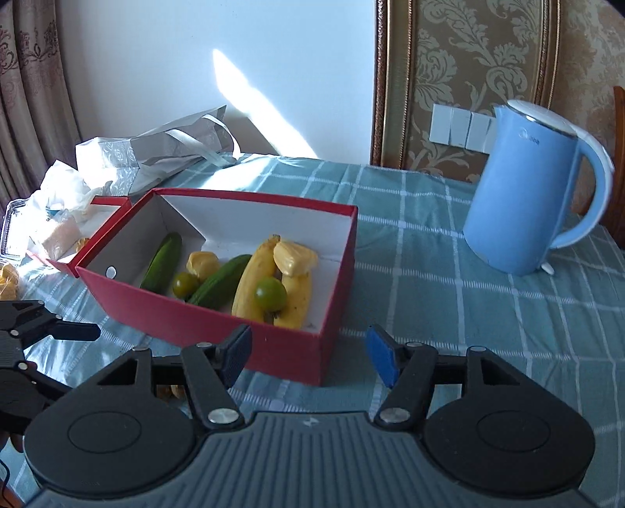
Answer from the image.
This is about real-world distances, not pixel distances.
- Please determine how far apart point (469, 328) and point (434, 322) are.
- Close to 4.7 centimetres.
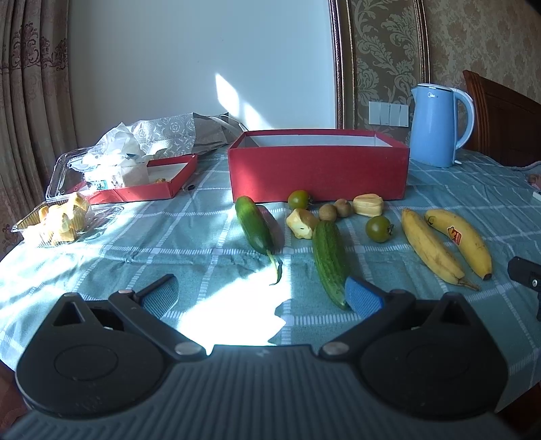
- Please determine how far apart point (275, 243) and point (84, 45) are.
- Close to 134.0 centimetres.
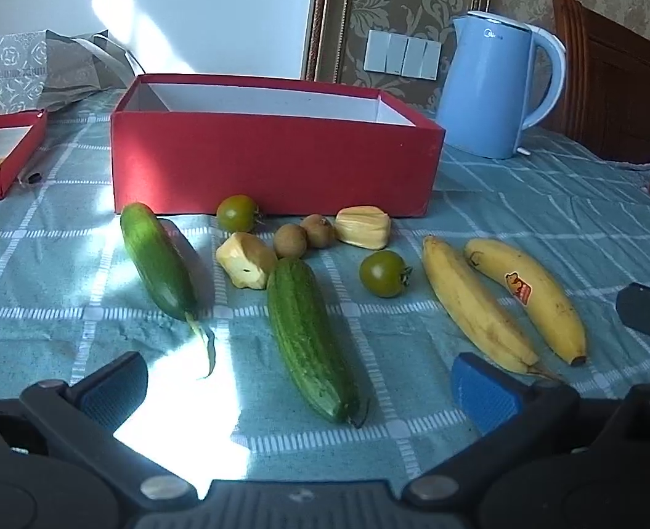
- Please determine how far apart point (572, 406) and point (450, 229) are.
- Close to 39.0 centimetres.
